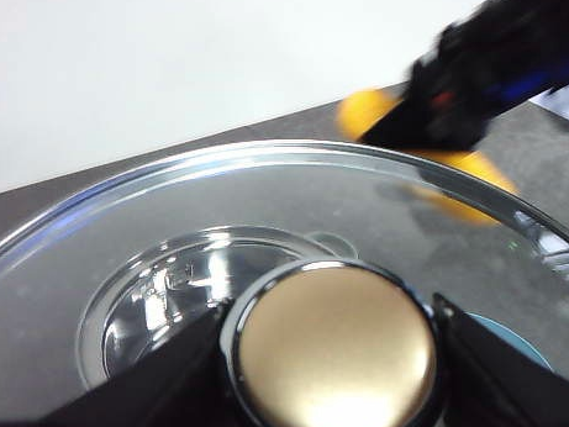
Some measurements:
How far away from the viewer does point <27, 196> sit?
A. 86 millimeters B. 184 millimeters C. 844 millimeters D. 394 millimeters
C. 844 millimeters

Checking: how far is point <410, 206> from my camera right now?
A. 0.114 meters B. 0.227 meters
B. 0.227 meters

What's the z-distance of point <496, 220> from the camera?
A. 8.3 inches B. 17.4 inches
A. 8.3 inches

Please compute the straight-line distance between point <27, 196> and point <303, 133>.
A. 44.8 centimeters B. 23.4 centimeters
A. 44.8 centimeters

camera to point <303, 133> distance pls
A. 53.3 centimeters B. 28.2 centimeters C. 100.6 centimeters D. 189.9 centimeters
C. 100.6 centimeters

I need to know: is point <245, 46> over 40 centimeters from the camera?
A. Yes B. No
A. Yes

